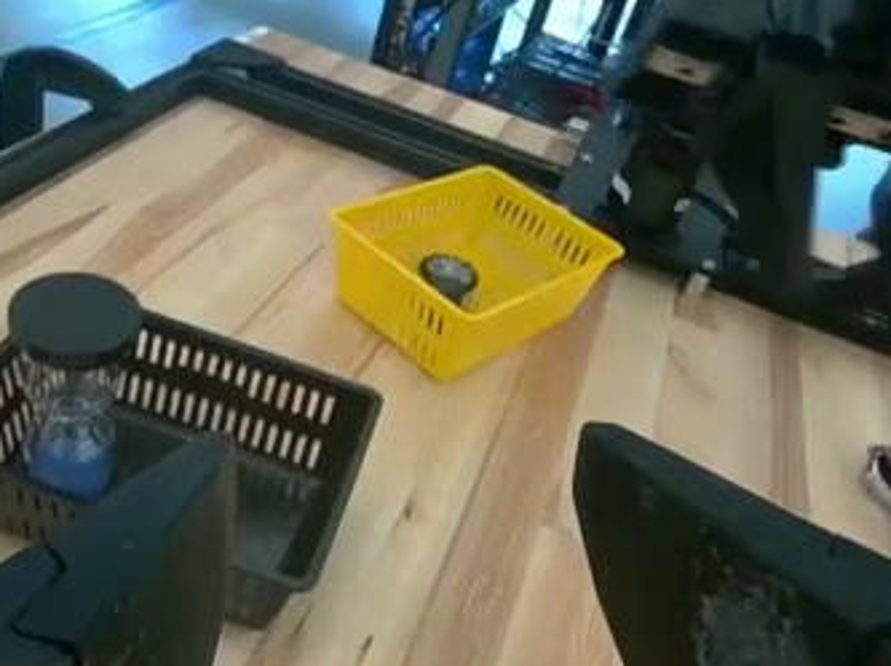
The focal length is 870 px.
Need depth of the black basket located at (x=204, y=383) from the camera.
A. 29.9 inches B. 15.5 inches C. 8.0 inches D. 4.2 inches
B.
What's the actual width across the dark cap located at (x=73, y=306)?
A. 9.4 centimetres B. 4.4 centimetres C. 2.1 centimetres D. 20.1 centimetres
B.
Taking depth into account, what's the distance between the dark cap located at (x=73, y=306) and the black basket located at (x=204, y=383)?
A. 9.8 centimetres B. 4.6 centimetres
A.
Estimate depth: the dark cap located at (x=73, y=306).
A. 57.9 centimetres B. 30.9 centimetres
B.
